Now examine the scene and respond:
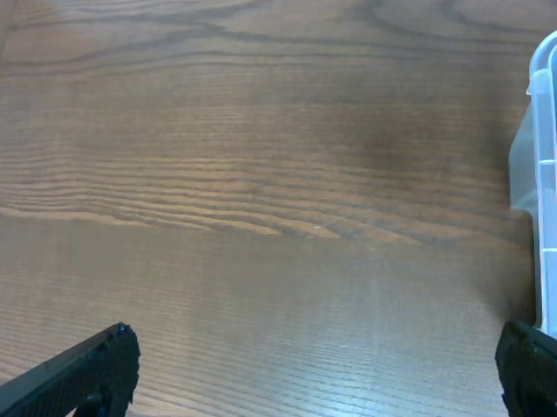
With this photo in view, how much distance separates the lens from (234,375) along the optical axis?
1.211ft

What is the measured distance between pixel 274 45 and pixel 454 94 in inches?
8.26

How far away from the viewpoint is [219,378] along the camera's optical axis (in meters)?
0.373

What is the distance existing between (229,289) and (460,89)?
1.005ft

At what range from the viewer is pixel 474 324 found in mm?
310

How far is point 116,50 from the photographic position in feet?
1.699

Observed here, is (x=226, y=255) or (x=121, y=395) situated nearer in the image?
(x=121, y=395)

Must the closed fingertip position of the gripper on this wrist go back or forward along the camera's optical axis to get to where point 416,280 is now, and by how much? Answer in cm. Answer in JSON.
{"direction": "forward", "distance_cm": 23.9}

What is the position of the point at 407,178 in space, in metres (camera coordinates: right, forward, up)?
(0.125, 0.356, 0.029)

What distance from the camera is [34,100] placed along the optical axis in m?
0.547

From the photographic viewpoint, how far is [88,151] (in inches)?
19.44

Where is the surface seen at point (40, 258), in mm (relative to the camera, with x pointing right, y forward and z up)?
(-290, 481, -62)

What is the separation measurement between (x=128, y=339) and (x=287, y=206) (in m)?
0.300

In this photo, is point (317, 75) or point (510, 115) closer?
point (510, 115)

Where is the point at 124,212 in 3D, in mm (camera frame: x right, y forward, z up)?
(-178, 454, -5)

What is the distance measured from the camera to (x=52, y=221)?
0.488 m

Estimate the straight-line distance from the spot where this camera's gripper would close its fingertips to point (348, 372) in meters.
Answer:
0.272

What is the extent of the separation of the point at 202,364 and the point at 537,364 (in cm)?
35.7

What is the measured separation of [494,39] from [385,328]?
0.303 metres

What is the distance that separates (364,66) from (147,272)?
1.068 ft

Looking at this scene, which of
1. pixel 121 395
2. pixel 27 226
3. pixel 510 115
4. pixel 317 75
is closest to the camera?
pixel 121 395

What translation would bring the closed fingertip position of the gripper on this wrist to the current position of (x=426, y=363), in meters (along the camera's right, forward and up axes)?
(0.122, 0.221, -0.101)

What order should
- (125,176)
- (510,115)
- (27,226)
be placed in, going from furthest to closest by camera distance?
(27,226), (125,176), (510,115)

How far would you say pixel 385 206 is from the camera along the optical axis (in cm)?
35.7

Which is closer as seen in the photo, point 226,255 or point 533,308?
point 533,308

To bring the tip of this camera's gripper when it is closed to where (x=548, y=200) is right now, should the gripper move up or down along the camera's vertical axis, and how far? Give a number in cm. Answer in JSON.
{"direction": "up", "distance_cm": 3.8}

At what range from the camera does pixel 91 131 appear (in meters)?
0.500
